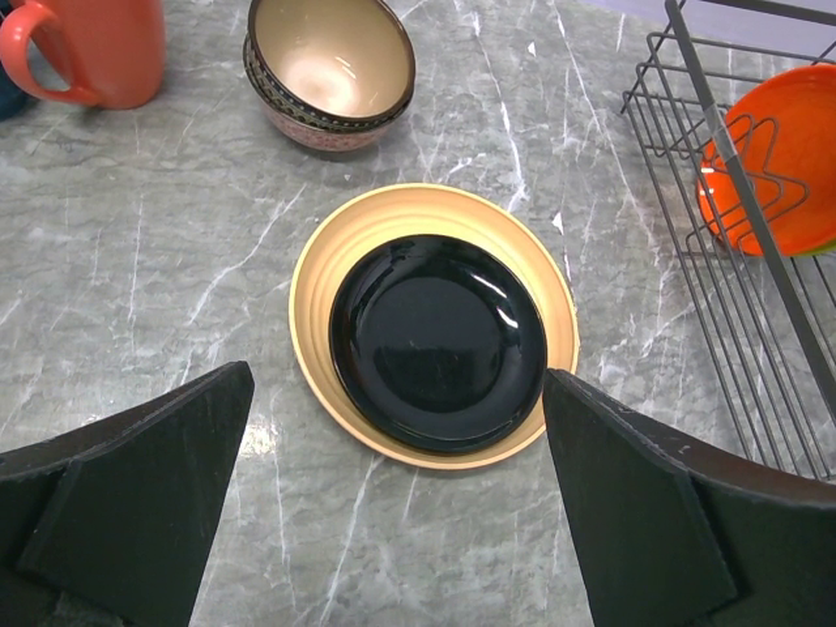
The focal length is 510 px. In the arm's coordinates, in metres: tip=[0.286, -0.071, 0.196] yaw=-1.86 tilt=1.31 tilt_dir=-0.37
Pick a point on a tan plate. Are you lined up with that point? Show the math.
Tan plate: pixel (384, 214)
Going straight down, the gripper lands at: (319, 461)
Offset right in the picture ≈ 0.028 m
Offset up in the picture ≈ 0.170 m
Picture right, in the arm's axes = (cos(yaw), sin(yaw)) = (cos(-1.86), sin(-1.86)) = (-0.285, -0.958)
Picture up, in the arm's axes = (-sin(yaw), cos(yaw)) = (0.958, -0.285)
Move = offset right * picture right + offset up * picture up = 0.028 * (-0.285, -0.958) + 0.170 * (0.958, -0.285) = (0.155, -0.075) m
New position = tip + move = (0.286, -0.071) + (0.155, -0.075) = (0.441, -0.146) m
Length of the move = sqrt(0.155^2 + (-0.075)^2) = 0.172 m
Lined up (within 0.02 m)? 0.172 >= 0.02, so no
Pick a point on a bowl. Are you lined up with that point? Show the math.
Bowl: pixel (329, 81)
Going straight down, the gripper lands at: (319, 461)
Offset right in the picture ≈ -0.022 m
Offset up in the picture ≈ 0.269 m
Picture right, in the arm's axes = (cos(yaw), sin(yaw)) = (cos(-1.86), sin(-1.86)) = (-0.285, -0.958)
Picture up, in the arm's axes = (-sin(yaw), cos(yaw)) = (0.958, -0.285)
Move = offset right * picture right + offset up * picture up = -0.022 * (-0.285, -0.958) + 0.269 * (0.958, -0.285) = (0.264, -0.056) m
New position = tip + move = (0.286, -0.071) + (0.264, -0.056) = (0.550, -0.127) m
Length of the move = sqrt(0.264^2 + (-0.056)^2) = 0.270 m
Lined up (within 0.02 m)? 0.270 >= 0.02, so no
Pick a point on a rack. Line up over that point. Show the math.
Rack: pixel (764, 310)
Going straight down, the gripper lands at: (319, 461)
Offset right in the picture ≈ 0.387 m
Offset up in the picture ≈ 0.153 m
Picture right, in the arm's axes = (cos(yaw), sin(yaw)) = (cos(-1.86), sin(-1.86)) = (-0.285, -0.958)
Picture up, in the arm's axes = (-sin(yaw), cos(yaw)) = (0.958, -0.285)
Move = offset right * picture right + offset up * picture up = 0.387 * (-0.285, -0.958) + 0.153 * (0.958, -0.285) = (0.036, -0.414) m
New position = tip + move = (0.286, -0.071) + (0.036, -0.414) = (0.322, -0.485) m
Length of the move = sqrt(0.036^2 + (-0.414)^2) = 0.416 m
Lined up before moving (within 0.02 m)? 0.416 >= 0.02, so no
